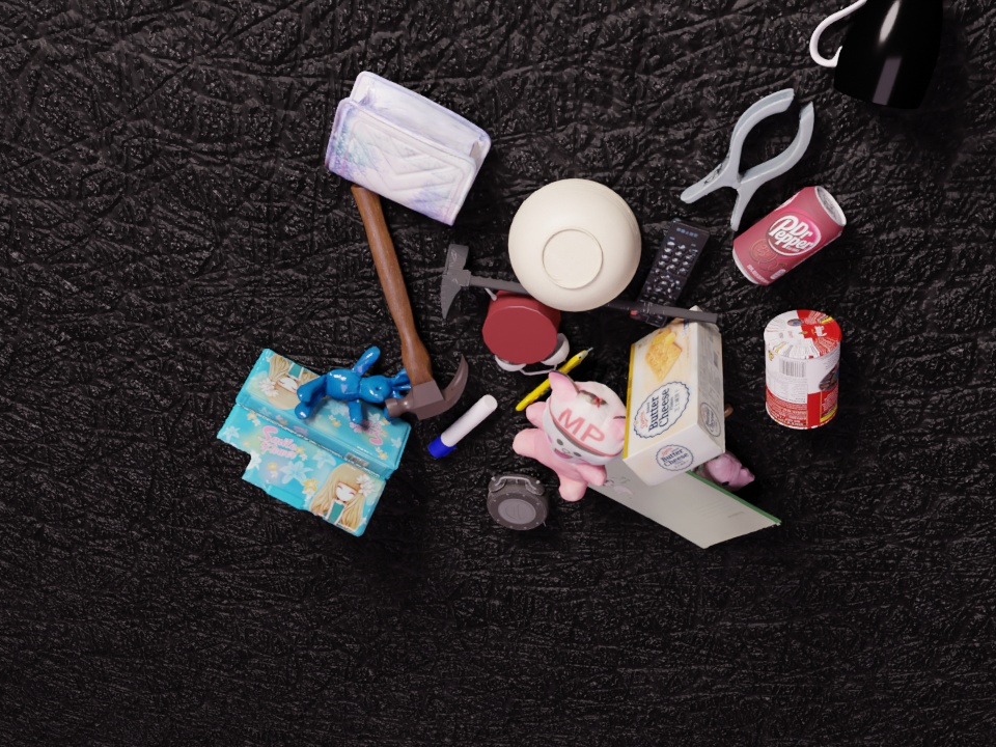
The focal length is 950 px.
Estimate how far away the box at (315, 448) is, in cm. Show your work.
Endpoints: (237, 394), (392, 474)
Actual size ≈ 23.0 cm
Apparent size = √((392 − 237)² + (474 − 394)²) = 174 px
Distance = focal length × actual size ÷ apparent size = 950 × 23.0 ÷ 174 = 125.6 cm
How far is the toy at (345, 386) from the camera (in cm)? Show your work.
Endpoints: (295, 412), (410, 380)
Actual size ≈ 15.8 cm
Apparent size = √((410 − 295)² + (412 − 380)²) = 119 px
Distance = focal length × actual size ÷ apparent size = 950 × 15.8 ÷ 119 = 126.1 cm
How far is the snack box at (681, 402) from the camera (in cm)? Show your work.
Endpoints: (675, 319), (669, 479)
Actual size ≈ 18.6 cm
Apparent size = √((675 − 669)² + (479 − 319)²) = 160 px
Distance = focal length × actual size ÷ apparent size = 950 × 18.6 ÷ 160 = 110.4 cm
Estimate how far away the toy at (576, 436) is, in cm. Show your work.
Endpoints: (617, 394), (562, 498)
Actual size ≈ 15.1 cm
Apparent size = √((617 − 562)² + (498 − 394)²) = 118 px
Distance = focal length × actual size ÷ apparent size = 950 × 15.1 ÷ 118 = 121.6 cm
